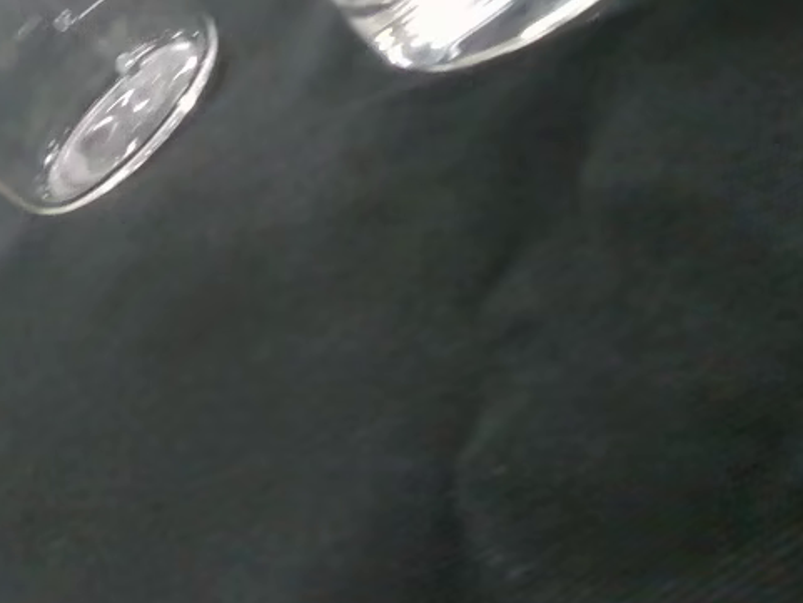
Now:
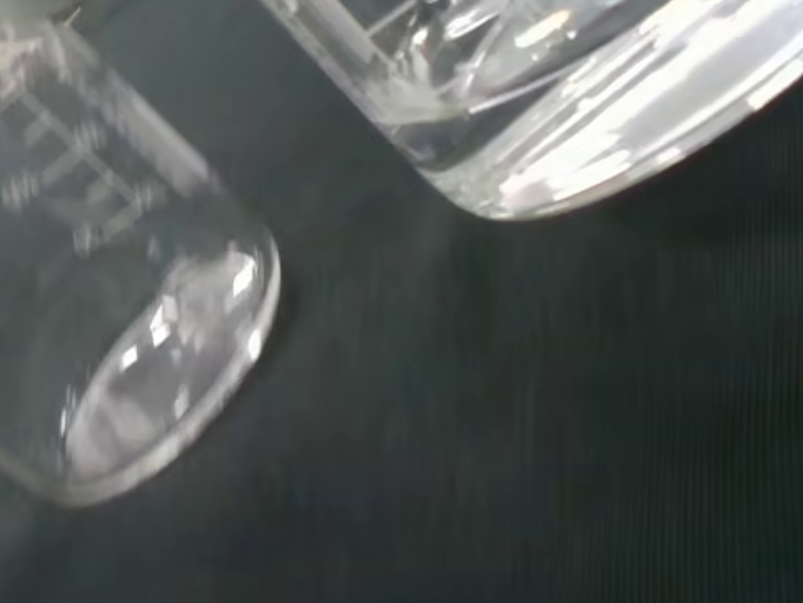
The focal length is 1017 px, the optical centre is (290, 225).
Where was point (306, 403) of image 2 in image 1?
[216, 141]
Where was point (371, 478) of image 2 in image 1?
[248, 184]
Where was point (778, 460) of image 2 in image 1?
[473, 147]
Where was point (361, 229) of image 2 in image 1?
[275, 14]
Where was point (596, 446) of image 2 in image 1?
[382, 150]
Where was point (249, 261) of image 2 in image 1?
[191, 47]
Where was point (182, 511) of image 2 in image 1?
[125, 219]
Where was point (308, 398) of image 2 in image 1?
[218, 137]
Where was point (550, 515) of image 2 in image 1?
[346, 193]
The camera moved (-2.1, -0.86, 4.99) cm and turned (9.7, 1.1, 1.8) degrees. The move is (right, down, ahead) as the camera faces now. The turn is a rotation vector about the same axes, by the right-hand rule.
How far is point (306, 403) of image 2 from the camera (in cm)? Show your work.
In image 1: (216, 141)
Lens distortion: small
Without the rotation = (216, 141) rotated by (-9.7, -1.1, -1.8) degrees = (196, 316)
Shift in x = 196 - 306 = -110 px
Pixels from centre = 196 - 290 = -94 px
Depth = (focal length × move right - pixels from centre × move ahead) / shift = (1017 × (-2.1) - (-94) × 4.99) / (-110) = (-2135.7 - (-469.06)) / (-110) = -1666.64 / (-110) = 15.2 cm
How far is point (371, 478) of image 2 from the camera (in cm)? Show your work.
In image 1: (248, 184)
Lens distortion: small
Without the rotation = (248, 184) rotated by (-9.7, -1.1, -1.8) degrees = (229, 359)
Shift in x = 229 - 371 = -142 px
Pixels from centre = 229 - 290 = -61 px
Depth = (focal length × move right - pixels from centre × move ahead) / shift = (1017 × (-2.1) - (-61) × 4.99) / (-142) = (-2135.7 - (-304.39)) / (-142) = -1831.31 / (-142) = 12.9 cm
